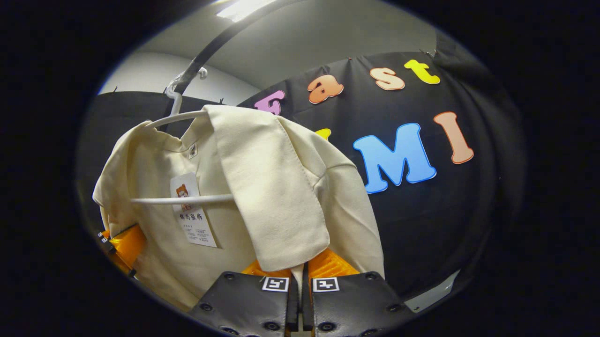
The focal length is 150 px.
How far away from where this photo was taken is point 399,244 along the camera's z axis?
0.484 m

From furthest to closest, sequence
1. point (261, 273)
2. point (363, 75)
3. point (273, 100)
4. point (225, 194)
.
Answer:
point (273, 100) → point (363, 75) → point (225, 194) → point (261, 273)

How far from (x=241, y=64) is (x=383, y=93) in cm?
215.1

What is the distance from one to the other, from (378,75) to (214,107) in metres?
0.935

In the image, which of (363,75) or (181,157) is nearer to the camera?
(181,157)

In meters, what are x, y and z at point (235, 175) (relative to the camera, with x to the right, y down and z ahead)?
(-0.046, 0.003, 0.097)

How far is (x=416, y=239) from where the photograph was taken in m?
0.449

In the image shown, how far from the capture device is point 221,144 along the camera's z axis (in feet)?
0.325

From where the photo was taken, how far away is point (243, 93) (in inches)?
82.08

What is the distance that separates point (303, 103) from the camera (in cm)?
84.4

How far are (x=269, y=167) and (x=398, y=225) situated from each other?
651 mm

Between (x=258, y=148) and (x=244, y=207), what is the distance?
0.050 meters

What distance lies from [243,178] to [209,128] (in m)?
0.090

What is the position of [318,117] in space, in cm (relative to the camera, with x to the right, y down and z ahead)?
(9.0, -33.8, 77.4)

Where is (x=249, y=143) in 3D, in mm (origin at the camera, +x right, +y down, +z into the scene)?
(-40, -24, 108)

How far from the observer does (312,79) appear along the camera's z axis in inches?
33.24

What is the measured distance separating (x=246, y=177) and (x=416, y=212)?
0.674m

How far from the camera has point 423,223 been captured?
0.450 m

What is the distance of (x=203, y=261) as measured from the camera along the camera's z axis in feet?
0.383

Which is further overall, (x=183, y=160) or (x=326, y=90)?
(x=326, y=90)

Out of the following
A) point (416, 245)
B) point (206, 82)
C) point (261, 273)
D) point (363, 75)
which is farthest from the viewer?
point (206, 82)

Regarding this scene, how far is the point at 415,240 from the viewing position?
453 mm

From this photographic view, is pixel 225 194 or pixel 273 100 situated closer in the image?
pixel 225 194
